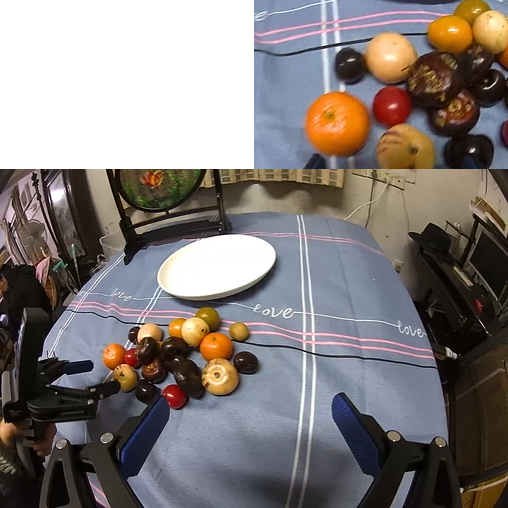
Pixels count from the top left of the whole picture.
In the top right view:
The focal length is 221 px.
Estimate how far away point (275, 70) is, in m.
0.19
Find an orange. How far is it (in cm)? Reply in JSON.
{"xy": [337, 123], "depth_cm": 13.6}
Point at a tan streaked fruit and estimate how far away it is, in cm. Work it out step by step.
Pixel: (405, 153)
Edge pixels: (376, 153), (435, 153)
Span in pixels = 435 - 376 = 59 px
True span ~ 3.9 cm
Distance from the camera = focal length * true span / span in pixels = 221 * 3.9 / 59 = 14.6 cm
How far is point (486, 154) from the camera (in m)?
0.14
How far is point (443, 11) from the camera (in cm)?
23.6
